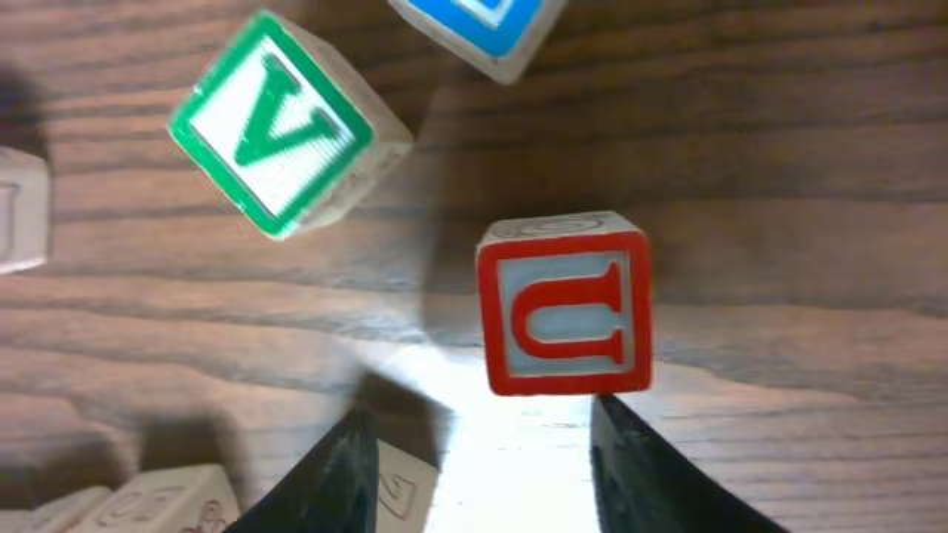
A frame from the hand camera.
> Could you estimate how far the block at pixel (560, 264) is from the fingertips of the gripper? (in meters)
My estimate: 0.040 meters.
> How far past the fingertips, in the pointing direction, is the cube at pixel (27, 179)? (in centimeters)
4.5 centimeters in the pointing direction.
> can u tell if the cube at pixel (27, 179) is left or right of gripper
The answer is left.
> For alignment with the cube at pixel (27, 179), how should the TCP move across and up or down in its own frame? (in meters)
It's 0.111 meters to the left and 0.041 meters up in the gripper's frame.
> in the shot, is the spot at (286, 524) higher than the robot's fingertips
No.
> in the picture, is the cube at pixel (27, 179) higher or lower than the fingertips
The cube at pixel (27, 179) is higher in the picture.
